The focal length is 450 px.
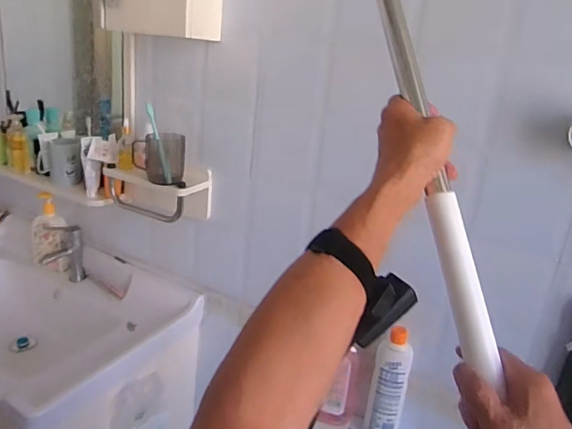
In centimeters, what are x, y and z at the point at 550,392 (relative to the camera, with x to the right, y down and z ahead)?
(20.9, 14.0, 37.5)

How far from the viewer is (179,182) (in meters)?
0.967

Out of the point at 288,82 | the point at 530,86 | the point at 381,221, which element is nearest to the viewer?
the point at 381,221

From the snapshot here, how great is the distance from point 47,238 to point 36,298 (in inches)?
6.43

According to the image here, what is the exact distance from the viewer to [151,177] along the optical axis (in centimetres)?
98.7

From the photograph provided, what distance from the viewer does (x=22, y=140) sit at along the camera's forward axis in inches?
48.01

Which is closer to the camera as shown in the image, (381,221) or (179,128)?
(381,221)

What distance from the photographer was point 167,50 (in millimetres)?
1000

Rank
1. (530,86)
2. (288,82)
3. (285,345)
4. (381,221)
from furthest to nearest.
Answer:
(288,82), (530,86), (381,221), (285,345)

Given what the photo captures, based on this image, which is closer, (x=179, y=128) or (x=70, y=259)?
(x=179, y=128)

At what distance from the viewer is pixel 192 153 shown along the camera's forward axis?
102.5 cm

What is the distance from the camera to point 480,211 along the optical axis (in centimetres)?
80.5

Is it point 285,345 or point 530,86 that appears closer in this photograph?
point 285,345

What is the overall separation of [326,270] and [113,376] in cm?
75.4

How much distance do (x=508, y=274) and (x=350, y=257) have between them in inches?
20.36

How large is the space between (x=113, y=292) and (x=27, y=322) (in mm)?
241

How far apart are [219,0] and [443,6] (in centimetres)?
43.8

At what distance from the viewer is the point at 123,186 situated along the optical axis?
1155mm

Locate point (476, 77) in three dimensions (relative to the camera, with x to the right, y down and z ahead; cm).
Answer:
(31.7, -23.0, 75.5)

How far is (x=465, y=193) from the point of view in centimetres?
81.0

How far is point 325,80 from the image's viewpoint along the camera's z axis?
0.847 metres

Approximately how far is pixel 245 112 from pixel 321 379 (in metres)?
0.705

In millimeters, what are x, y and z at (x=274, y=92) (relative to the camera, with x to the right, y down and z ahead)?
(-25, -250, 913)
